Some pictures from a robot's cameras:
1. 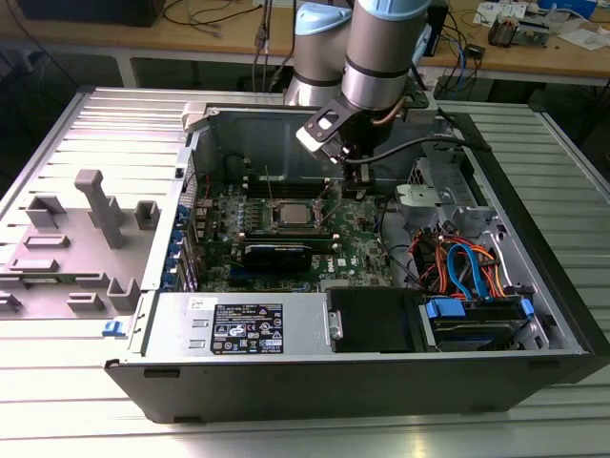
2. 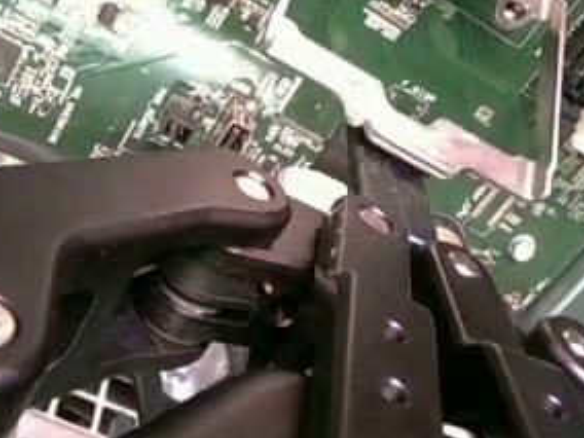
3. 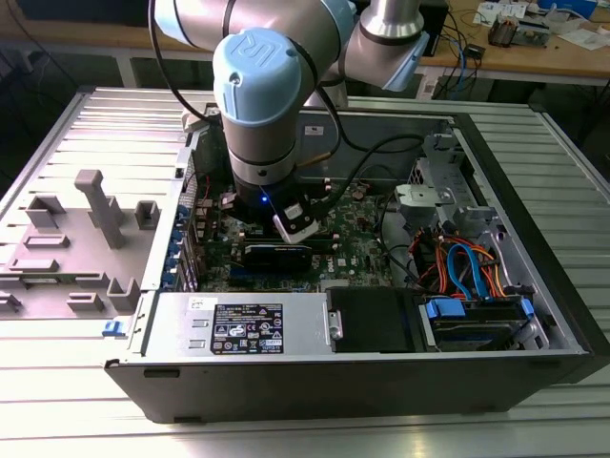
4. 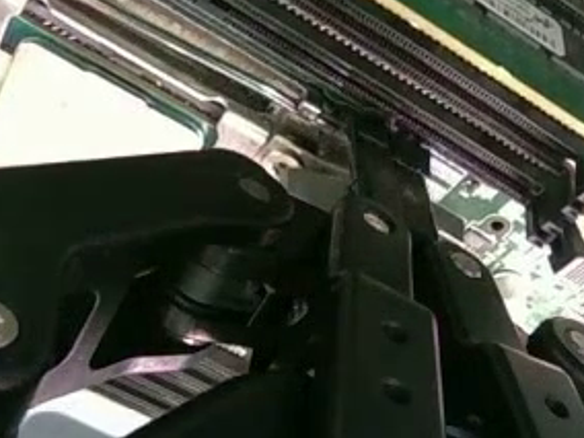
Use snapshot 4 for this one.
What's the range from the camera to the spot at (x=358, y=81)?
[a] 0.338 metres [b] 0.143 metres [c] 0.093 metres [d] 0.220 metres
[b] 0.143 metres
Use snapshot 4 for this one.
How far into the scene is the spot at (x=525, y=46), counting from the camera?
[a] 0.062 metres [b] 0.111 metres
[b] 0.111 metres
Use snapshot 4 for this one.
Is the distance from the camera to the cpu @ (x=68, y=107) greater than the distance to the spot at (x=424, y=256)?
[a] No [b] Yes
[b] Yes
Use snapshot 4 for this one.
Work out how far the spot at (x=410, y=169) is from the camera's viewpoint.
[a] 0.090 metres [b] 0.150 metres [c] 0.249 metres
[b] 0.150 metres
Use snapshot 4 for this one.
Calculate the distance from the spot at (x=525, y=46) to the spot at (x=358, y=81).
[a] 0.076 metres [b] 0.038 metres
[b] 0.038 metres
